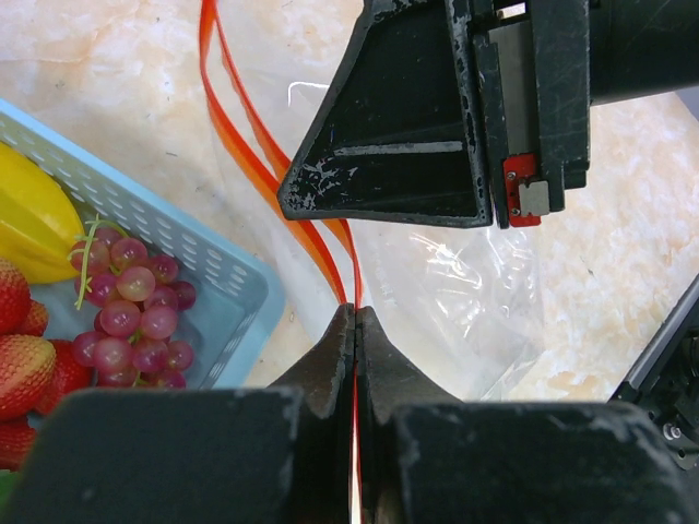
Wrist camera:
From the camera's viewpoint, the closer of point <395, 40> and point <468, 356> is point <395, 40>.
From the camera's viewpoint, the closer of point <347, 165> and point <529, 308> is point <347, 165>.
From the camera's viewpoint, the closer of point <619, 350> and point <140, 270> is point <140, 270>.
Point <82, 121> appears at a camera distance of 28.0 cm.
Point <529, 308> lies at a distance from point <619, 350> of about 10.0 cm.
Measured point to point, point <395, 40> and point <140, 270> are 17.3 cm apart.
